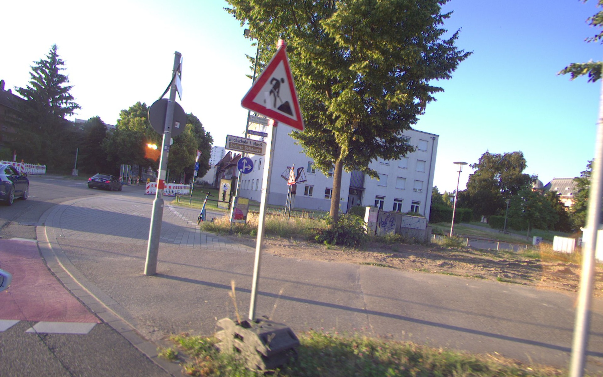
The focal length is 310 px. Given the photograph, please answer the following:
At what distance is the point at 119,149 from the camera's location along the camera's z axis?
191 ft

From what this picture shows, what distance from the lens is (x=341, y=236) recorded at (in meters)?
10.8

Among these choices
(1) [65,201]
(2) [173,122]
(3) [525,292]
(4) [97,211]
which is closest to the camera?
(2) [173,122]

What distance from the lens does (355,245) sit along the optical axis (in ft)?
35.7

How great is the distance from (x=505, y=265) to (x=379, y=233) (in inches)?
187

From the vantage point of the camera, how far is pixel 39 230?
7590mm

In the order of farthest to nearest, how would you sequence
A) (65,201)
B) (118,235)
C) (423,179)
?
(423,179) → (65,201) → (118,235)

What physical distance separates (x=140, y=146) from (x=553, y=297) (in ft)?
224

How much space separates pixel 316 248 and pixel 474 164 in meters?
73.7

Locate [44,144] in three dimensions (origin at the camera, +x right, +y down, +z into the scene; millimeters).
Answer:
(-37811, -7358, 45311)

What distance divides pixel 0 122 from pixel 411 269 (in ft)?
197

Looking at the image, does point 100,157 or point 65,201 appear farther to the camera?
point 100,157

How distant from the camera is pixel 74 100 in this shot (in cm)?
5033

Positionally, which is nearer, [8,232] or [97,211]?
[8,232]

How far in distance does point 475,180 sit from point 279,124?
76.8m

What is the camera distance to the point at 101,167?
6900 centimetres

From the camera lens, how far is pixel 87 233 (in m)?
7.69

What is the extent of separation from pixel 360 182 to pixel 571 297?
1322 inches

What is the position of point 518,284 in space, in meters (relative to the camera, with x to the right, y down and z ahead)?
(5.38, 2.10, 7.75)

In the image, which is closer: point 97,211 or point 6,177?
point 6,177

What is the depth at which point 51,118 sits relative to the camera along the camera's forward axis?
46.9 metres

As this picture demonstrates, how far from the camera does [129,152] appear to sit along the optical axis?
59940mm

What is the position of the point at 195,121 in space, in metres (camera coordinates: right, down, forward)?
(-25.28, -16.97, 72.78)
